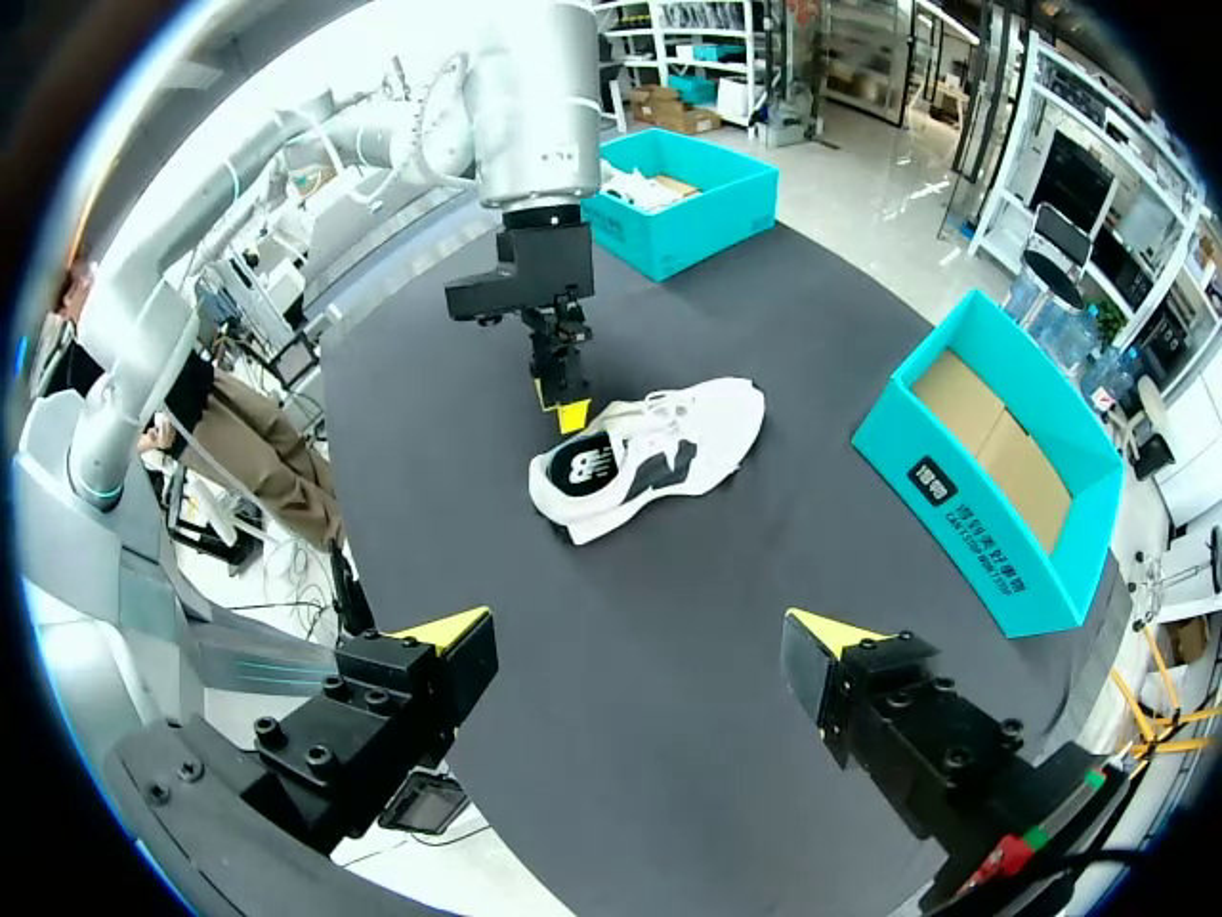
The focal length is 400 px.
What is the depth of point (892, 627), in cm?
36.9
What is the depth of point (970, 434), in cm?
43.6
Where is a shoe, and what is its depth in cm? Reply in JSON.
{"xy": [648, 449], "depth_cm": 39.5}
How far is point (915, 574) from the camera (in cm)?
38.8
